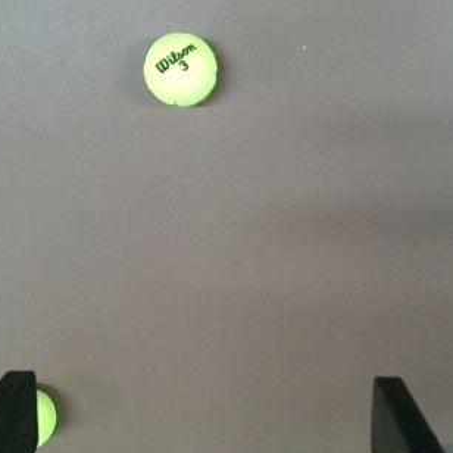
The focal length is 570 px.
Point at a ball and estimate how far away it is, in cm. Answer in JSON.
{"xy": [180, 71], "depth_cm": 51.6}
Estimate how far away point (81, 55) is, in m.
0.57
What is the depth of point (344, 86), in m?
0.58
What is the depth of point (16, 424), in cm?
13.9
